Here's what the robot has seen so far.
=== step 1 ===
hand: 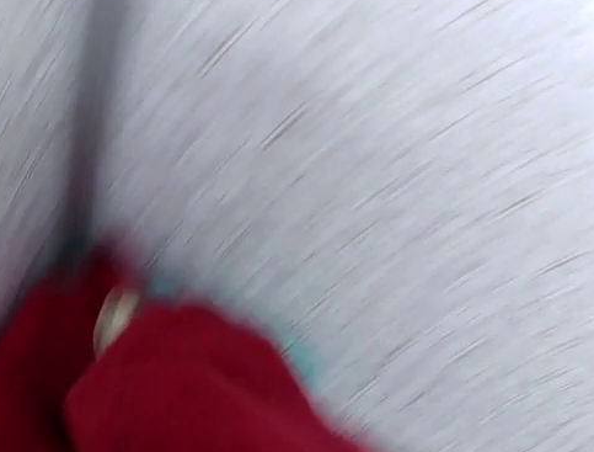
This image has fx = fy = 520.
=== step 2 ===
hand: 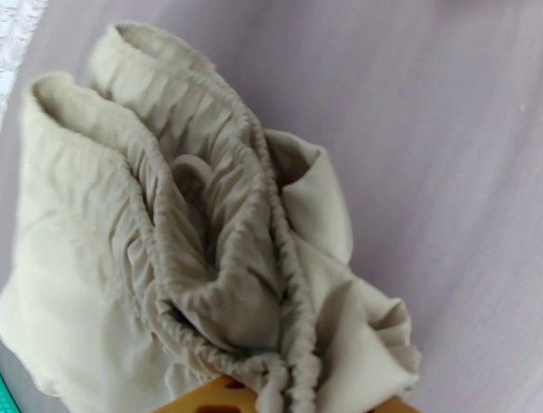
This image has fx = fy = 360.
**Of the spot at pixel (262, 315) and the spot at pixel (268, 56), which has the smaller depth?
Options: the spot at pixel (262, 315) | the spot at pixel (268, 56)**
the spot at pixel (262, 315)

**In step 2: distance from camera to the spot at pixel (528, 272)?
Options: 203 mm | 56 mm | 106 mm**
106 mm

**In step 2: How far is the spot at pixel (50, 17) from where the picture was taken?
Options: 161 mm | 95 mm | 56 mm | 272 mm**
272 mm

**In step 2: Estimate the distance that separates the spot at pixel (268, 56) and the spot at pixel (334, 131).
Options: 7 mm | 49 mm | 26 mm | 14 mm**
49 mm

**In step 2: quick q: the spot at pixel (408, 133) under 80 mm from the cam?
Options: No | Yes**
No

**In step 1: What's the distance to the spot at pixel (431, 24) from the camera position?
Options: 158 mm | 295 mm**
295 mm

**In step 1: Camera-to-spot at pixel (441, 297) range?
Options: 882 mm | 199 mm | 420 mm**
420 mm

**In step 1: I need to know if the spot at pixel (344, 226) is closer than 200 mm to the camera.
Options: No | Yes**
No

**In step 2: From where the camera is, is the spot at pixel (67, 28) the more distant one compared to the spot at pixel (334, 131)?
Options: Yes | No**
Yes

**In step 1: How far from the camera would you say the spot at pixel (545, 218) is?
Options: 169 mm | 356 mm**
356 mm

